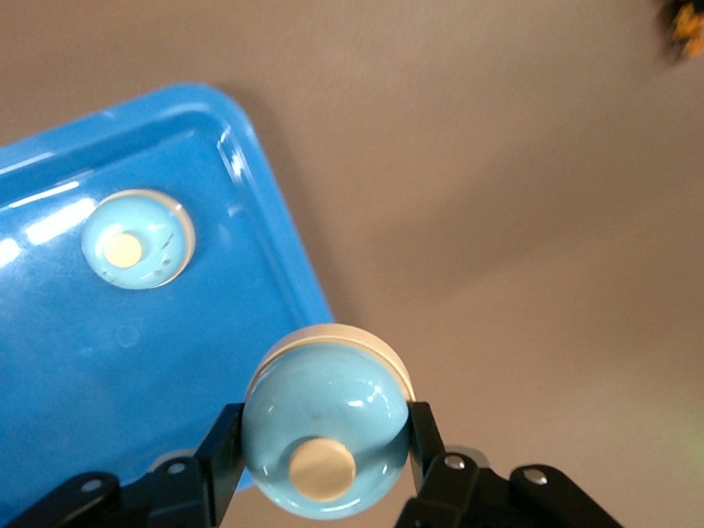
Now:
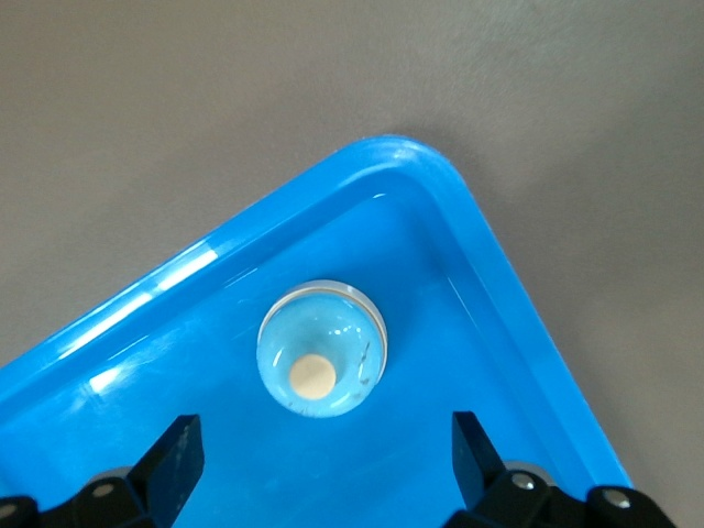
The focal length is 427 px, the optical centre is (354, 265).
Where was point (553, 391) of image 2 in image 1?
[301, 285]
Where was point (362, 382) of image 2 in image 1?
[164, 262]
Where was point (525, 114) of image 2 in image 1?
[313, 94]
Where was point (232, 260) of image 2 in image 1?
[68, 158]
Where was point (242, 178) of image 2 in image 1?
[87, 95]
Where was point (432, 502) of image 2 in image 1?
[219, 371]
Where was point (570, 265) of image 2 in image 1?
[333, 207]
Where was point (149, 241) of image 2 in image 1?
out of view
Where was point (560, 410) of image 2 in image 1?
[305, 300]
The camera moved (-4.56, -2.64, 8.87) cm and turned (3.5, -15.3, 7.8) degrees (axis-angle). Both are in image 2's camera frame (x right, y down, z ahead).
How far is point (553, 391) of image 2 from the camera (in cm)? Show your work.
In image 1: (301, 285)
Lens distortion: small
Corrected for the turn = (301, 285) rotated by (-3.5, 15.3, -7.8) degrees = (420, 311)
Disparity in x = 420 - 553 = -133 px
Pixels from centre = 420 - 354 = 66 px
Depth = (focal length * move right - pixels from centre * move ahead) / disparity = (427 * (-4.56) - 66 * 8.87) / (-133) = (-1947.12 - 585.42) / (-133) = -2532.54 / (-133) = 19.0 cm
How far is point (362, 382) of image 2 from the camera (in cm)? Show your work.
In image 1: (164, 262)
Lens distortion: small
Corrected for the turn = (164, 262) rotated by (-3.5, 15.3, -7.8) degrees = (291, 304)
Disparity in y = 304 - 382 = -78 px
Pixels from centre = 304 - 265 = 39 px
Depth = (focal length * move down - pixels from centre * move ahead) / disparity = (427 * (-2.64) - 39 * 8.87) / (-78) = (-1127.28 - 345.93) / (-78) = -1473.21 / (-78) = 18.9 cm
